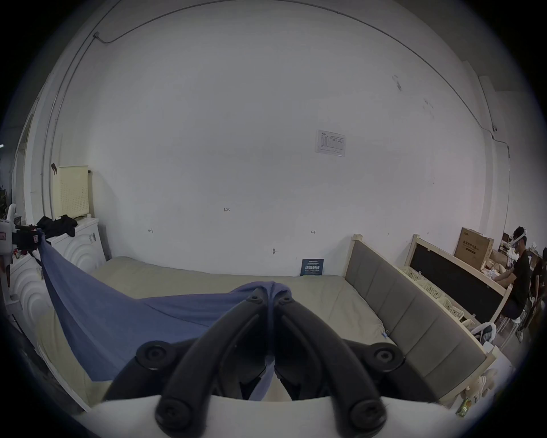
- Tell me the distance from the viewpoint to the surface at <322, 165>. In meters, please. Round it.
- About 1.02 meters.
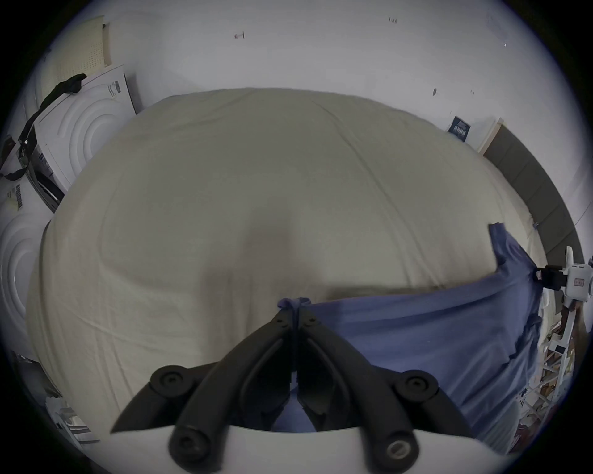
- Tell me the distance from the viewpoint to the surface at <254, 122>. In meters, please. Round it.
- About 0.31 meters.
